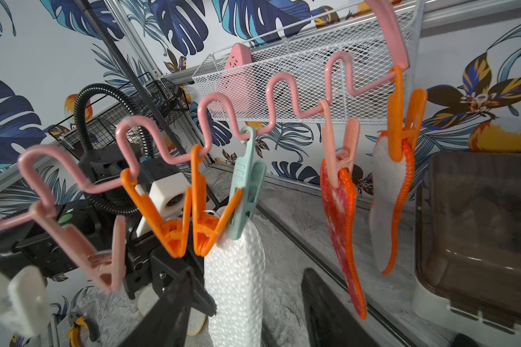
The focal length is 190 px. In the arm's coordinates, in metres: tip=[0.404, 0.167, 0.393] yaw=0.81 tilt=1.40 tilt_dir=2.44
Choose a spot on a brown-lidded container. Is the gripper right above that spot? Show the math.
Brown-lidded container: at (475, 225)
Going straight down, the gripper lands: below the picture
Error right in the picture ≈ 0.217 m
Error up in the picture ≈ 0.097 m
Picture right, in the arm's axes = (cos(yaw), sin(yaw)) = (cos(0.81), sin(0.81)) = (0.689, 0.724)
Picture up, in the arm's axes = (-sin(yaw), cos(yaw)) = (-0.724, 0.689)
Move = error right × picture right + error up × picture up = 0.217 × (0.689, 0.724) + 0.097 × (-0.724, 0.689) = (0.079, 0.224) m
New position = tip + move = (0.404, 0.167) + (0.079, 0.224) = (0.483, 0.391) m
Length of the move = √(0.079² + 0.224²) = 0.238 m
Lined up (within 0.02 m)? 0.238 ≥ 0.02, so no
